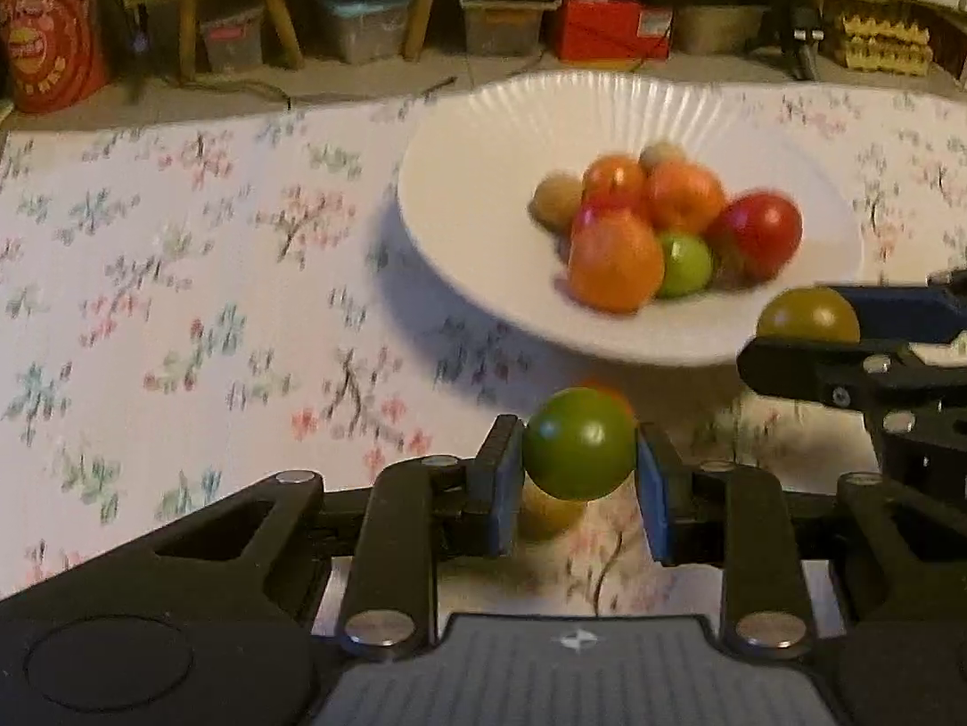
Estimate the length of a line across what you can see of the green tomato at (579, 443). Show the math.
Actual span ≈ 2.6 cm
Edges: (579, 388), (579, 500)
Apparent span = 500 - 388 = 112 px
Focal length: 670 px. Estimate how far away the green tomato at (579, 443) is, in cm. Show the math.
Depth = focal length * actual span / apparent span = 670 * 2.6 / 112 = 15.6 cm
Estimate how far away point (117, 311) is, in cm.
25.1
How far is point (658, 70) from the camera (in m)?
1.23
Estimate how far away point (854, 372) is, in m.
0.15
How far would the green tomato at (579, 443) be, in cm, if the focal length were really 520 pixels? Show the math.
Depth = focal length * actual span / apparent span = 520 * 2.6 / 112 = 12.1 cm
